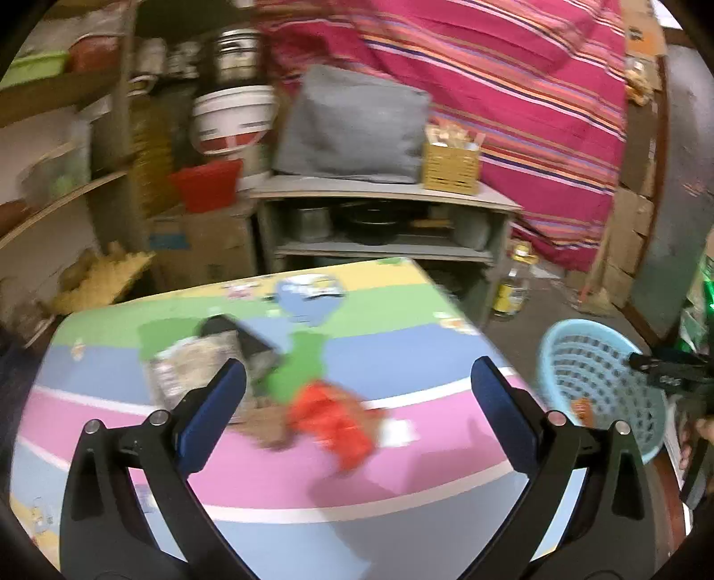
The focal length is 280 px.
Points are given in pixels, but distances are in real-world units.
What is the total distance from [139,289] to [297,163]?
2.171ft

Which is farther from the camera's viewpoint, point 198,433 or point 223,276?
point 223,276

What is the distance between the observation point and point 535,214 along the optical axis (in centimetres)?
107.0

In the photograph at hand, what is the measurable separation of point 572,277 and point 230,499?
1845 millimetres

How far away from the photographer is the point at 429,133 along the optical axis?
2.320 ft

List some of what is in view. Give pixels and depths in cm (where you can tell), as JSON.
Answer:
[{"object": "grey printed packet", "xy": [196, 370], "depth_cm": 22.8}, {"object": "striped cloth", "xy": [512, 89], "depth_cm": 78.8}, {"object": "red wrapper", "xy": [332, 422], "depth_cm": 19.9}, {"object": "table", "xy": [401, 536]}]

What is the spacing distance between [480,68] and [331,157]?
0.729 meters

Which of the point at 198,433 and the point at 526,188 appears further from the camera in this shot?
the point at 526,188

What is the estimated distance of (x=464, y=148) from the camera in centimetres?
65.7

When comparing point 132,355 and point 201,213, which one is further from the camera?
point 201,213

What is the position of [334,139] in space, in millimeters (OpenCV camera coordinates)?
(-66, -427, 734)

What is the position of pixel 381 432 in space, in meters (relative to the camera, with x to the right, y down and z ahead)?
(0.023, 0.137, 0.229)

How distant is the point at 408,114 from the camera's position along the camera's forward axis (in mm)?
665

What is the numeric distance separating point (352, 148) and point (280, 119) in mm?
385

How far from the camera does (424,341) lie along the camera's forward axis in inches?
12.93

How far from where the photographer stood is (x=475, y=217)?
31.70 inches

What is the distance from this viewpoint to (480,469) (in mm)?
185

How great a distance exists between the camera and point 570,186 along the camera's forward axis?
0.975 metres
